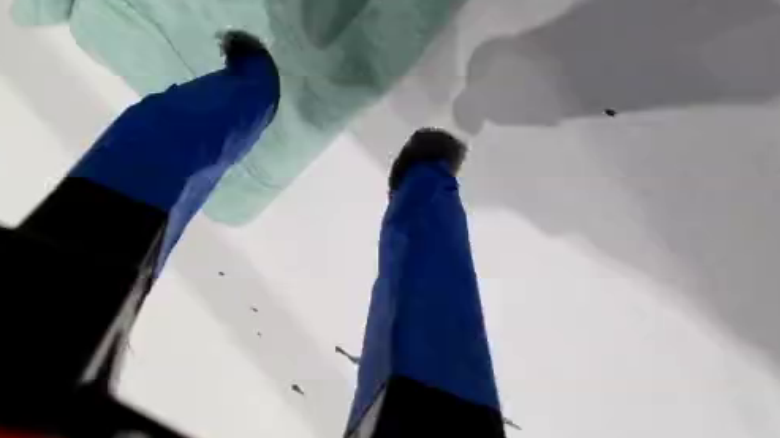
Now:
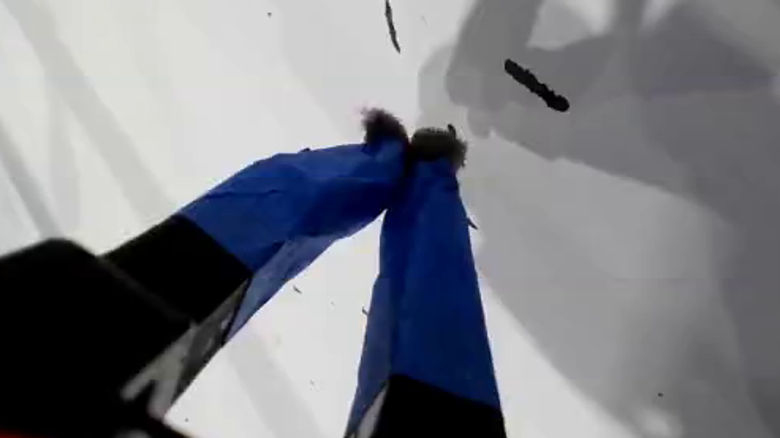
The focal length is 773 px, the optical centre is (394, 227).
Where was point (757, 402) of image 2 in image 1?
out of view
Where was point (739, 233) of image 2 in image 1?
out of view
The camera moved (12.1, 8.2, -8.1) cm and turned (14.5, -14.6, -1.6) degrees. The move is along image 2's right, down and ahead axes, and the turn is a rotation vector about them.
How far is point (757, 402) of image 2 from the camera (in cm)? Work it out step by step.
In image 1: out of view, so can't triangulate
Depth by eye ~ 15.5 cm
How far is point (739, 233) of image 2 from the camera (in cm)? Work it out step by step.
In image 1: out of view, so can't triangulate
Depth by eye ~ 14.6 cm
